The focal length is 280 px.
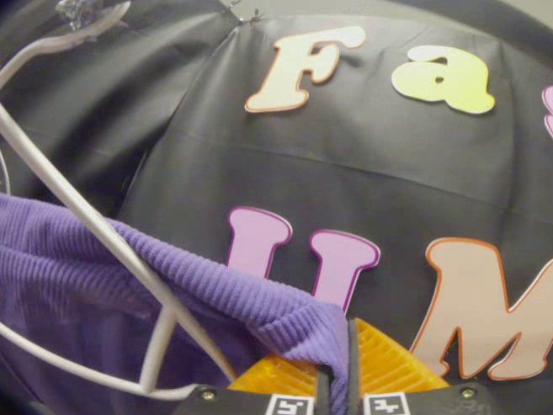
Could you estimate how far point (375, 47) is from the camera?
548mm

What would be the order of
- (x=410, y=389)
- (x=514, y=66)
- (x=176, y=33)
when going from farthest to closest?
(x=176, y=33)
(x=514, y=66)
(x=410, y=389)

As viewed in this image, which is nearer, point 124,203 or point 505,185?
point 505,185

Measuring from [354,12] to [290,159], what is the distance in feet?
2.35

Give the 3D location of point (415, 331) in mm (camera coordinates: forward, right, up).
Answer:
(327, 201, -218)

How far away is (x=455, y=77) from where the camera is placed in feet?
1.44

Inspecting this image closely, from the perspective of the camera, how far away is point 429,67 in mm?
471

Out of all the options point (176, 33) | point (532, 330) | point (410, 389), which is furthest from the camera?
point (176, 33)

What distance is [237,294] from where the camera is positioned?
106 millimetres

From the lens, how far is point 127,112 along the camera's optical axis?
575 millimetres

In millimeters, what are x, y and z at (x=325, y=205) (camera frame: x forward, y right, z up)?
(444, 82, 3)

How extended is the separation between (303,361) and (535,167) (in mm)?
548

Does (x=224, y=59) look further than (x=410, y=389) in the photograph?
Yes

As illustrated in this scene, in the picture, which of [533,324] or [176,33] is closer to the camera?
[533,324]

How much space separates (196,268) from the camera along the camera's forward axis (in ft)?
0.36

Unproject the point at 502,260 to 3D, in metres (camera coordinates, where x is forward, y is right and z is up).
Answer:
(0.299, 0.346, -0.097)

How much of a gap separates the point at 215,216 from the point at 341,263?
267mm

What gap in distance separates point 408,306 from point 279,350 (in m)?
0.33

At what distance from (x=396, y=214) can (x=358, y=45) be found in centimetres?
53.7

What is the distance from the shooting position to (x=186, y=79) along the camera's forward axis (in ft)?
2.27

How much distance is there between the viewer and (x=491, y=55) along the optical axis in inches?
16.92

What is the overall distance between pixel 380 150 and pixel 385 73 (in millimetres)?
248

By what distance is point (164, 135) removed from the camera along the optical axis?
0.64m
